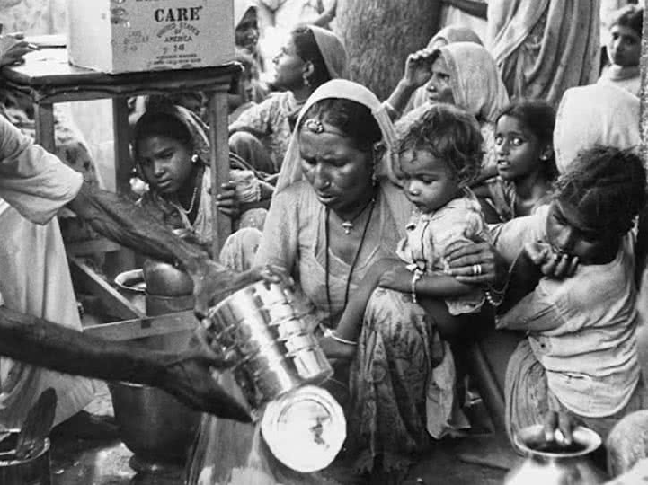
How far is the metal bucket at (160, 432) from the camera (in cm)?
432.4
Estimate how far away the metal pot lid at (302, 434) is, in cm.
298.4
